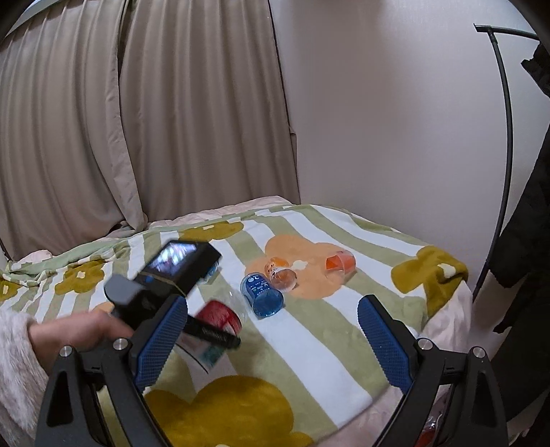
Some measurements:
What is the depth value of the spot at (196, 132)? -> about 999 millimetres
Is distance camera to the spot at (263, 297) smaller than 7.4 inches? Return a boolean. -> false
